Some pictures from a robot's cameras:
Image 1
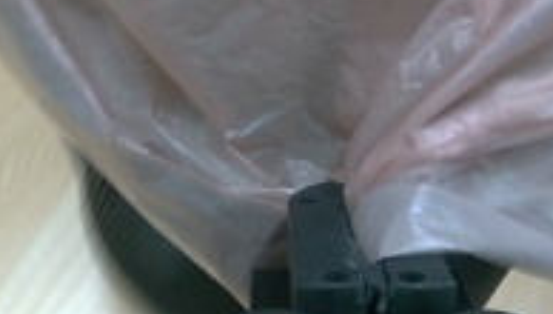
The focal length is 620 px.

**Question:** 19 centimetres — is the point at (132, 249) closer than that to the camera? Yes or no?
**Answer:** no

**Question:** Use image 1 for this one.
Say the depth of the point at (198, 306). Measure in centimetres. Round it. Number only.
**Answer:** 24

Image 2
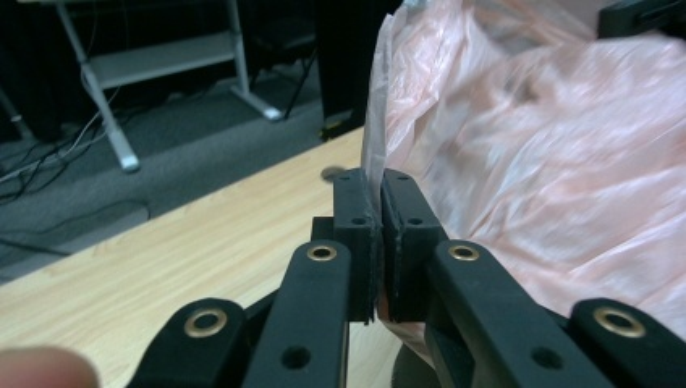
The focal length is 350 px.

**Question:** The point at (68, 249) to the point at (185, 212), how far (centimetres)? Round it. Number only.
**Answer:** 108

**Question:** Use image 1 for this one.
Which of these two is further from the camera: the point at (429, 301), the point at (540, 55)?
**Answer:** point at (540, 55)

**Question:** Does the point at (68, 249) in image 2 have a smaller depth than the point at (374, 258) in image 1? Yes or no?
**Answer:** no

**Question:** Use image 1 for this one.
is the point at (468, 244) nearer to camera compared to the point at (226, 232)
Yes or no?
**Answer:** yes

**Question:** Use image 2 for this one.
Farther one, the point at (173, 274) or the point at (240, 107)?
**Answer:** point at (240, 107)

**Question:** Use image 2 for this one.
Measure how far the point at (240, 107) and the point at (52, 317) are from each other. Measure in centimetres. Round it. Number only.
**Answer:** 191

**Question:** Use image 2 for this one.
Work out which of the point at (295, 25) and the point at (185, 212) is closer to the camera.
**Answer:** point at (185, 212)

